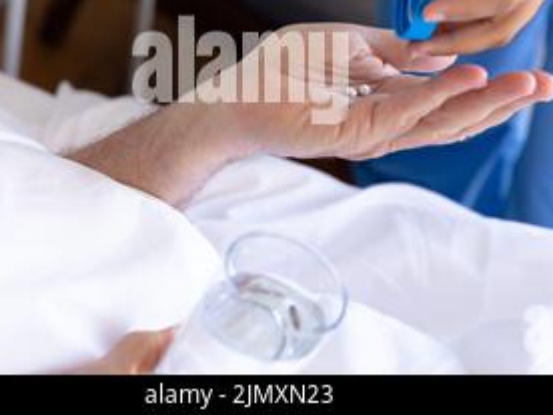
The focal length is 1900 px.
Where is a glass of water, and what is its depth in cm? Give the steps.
Position in the image: (261, 311)
Opposite edges: (159, 371), (331, 265)
Apparent size = √((331 - 159)² + (371 - 265)²) = 202 px
Real size ≈ 11.4 cm
Distance = focal length × real size / apparent size = 1900 × 11.4 / 202 = 107.2 cm
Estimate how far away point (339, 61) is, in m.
1.24
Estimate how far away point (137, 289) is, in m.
1.10
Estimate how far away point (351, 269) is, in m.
1.26
